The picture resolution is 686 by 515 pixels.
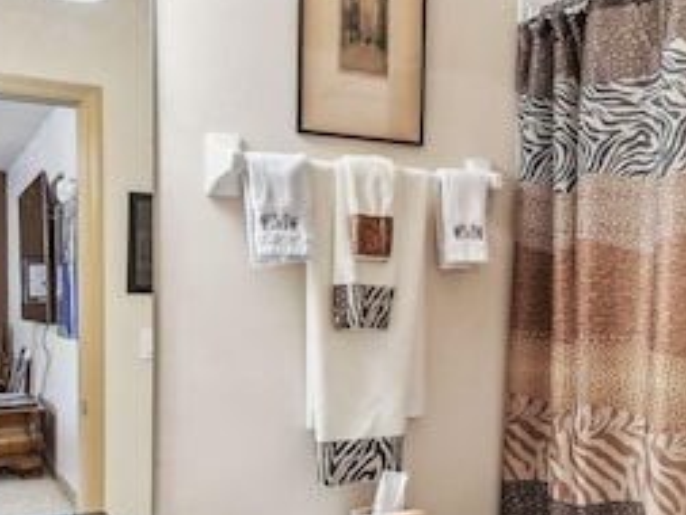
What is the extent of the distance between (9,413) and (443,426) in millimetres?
862

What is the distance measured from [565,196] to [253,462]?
0.88 meters

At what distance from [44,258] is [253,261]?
36 centimetres

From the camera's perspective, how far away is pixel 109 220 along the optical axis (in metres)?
1.61

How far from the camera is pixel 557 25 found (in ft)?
6.14

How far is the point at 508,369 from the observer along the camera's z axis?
1951 millimetres

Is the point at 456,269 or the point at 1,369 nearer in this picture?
the point at 1,369

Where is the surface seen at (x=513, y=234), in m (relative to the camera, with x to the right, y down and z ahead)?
(0.41, -0.05, 1.97)

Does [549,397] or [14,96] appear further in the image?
[549,397]

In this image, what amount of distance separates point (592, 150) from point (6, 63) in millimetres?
1116

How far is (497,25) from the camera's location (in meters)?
1.97

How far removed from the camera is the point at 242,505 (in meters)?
1.69

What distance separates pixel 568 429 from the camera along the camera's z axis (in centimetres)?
179

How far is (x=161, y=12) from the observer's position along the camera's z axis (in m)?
1.66

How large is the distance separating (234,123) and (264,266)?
0.28m

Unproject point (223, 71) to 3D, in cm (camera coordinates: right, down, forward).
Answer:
(-22, -35, 170)

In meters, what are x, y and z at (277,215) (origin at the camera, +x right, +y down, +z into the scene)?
(-0.11, -0.08, 1.64)

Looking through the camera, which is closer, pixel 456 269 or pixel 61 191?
pixel 61 191

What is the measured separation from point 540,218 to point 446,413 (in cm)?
50

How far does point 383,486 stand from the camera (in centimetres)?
172

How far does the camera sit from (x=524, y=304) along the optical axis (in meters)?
1.93
